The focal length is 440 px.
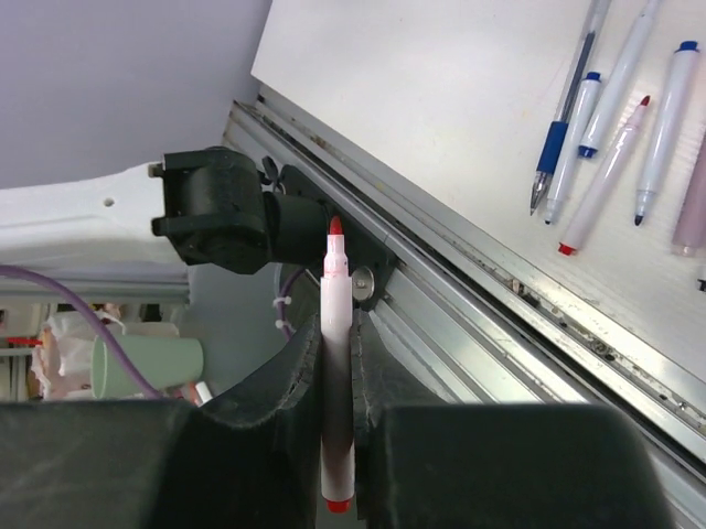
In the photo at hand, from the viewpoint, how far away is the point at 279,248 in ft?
1.19

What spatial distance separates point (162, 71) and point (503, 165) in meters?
0.45

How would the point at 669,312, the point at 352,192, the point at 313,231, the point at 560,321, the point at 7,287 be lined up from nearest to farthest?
the point at 669,312 < the point at 560,321 < the point at 313,231 < the point at 352,192 < the point at 7,287

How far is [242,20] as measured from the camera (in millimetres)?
545

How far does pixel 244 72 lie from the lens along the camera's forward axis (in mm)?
583

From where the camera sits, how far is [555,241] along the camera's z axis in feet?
0.82

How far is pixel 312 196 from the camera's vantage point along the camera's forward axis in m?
0.42

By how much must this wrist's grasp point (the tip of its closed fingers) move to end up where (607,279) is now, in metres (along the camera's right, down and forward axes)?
(0.139, -0.013, 0.080)

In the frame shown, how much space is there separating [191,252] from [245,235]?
0.139ft

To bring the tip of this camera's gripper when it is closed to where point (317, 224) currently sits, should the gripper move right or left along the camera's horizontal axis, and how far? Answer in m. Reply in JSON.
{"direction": "left", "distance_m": 0.027}

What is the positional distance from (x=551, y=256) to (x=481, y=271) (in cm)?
5.2

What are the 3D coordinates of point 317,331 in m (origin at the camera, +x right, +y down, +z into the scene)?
(-0.011, 0.018, 0.122)

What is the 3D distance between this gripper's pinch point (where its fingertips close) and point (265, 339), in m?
0.37

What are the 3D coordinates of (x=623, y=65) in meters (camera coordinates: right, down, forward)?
(0.140, -0.105, 0.224)

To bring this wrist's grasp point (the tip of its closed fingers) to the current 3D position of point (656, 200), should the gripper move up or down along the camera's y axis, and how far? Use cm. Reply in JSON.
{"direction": "up", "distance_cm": 5.3}

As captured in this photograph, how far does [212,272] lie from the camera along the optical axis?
628mm

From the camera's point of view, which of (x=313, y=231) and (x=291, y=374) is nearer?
(x=291, y=374)

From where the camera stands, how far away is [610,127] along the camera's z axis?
0.23m

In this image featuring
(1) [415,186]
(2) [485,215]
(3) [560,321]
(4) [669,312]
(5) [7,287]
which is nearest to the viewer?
(4) [669,312]

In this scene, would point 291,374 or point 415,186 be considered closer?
point 291,374

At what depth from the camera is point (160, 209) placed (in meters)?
0.30

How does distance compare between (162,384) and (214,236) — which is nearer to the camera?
(214,236)

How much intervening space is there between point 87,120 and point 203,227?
1.125 feet

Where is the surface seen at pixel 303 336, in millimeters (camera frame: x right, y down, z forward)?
(-14, 19, 118)

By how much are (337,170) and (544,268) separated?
24.1 centimetres

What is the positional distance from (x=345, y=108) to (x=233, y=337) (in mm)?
321

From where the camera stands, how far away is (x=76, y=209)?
0.963ft
